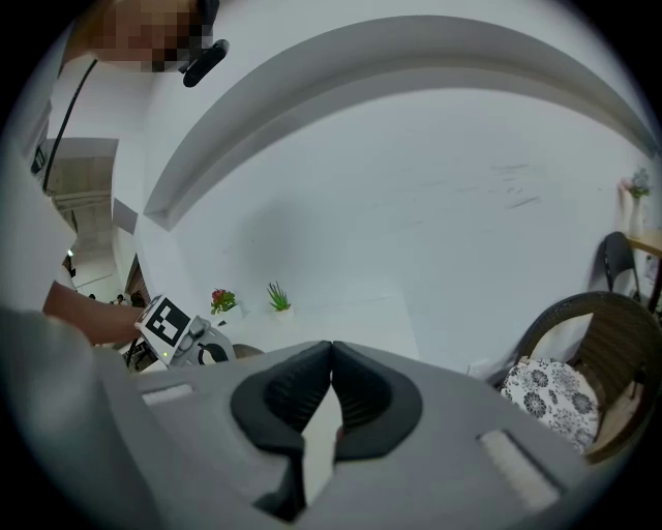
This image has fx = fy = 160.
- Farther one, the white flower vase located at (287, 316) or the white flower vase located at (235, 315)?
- The white flower vase located at (235, 315)
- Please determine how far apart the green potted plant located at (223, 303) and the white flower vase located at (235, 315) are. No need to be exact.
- 68 mm
